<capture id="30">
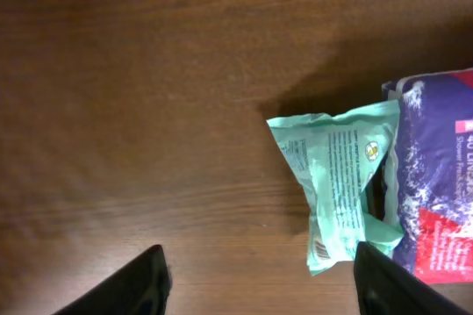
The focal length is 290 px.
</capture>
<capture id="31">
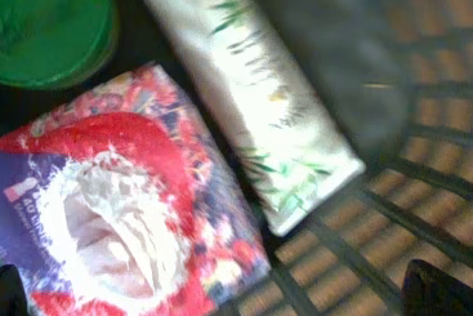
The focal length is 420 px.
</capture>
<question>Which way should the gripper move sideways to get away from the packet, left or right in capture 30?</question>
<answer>Left</answer>
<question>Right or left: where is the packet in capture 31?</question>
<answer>Left</answer>
